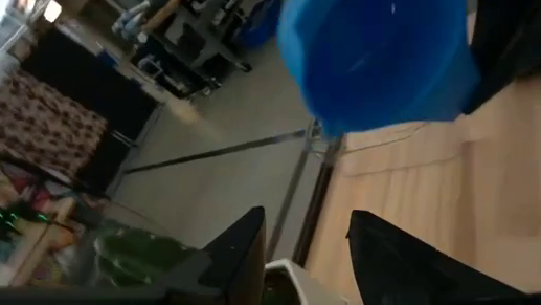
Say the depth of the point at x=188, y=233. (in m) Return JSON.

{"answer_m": 2.69}

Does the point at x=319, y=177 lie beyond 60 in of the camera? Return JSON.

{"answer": false}

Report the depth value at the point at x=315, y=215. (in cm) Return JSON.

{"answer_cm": 63}

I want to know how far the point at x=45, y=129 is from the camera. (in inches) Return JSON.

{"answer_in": 153}

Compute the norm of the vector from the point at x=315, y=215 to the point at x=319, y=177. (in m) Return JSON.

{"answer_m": 0.08}

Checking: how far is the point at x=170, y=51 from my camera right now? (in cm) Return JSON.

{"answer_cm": 388}

